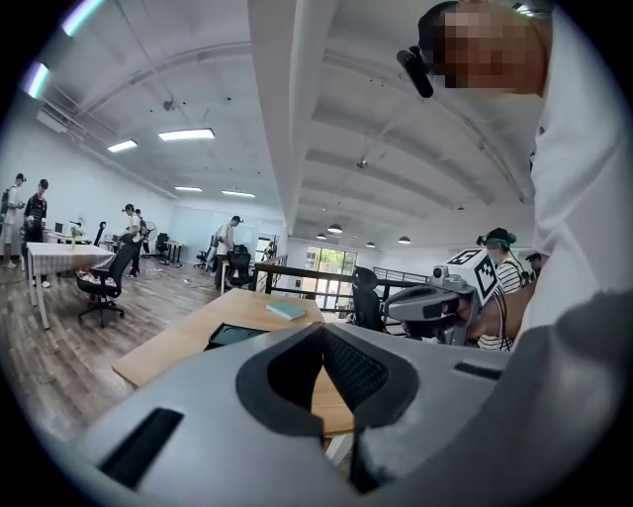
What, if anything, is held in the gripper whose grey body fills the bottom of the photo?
Nothing that can be seen

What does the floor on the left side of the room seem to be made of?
Wood or wood-look planks

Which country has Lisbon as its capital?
Portugal

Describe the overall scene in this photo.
A wide fisheye view shows a bright, open room with white walls, a white ceiling and strip lights. Several people in caps stand around the room among tables and black office chairs. A person in a white top is close to the camera on the right, near a device with black-and-white square markers.

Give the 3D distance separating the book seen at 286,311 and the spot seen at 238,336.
Approx. 46 centimetres.

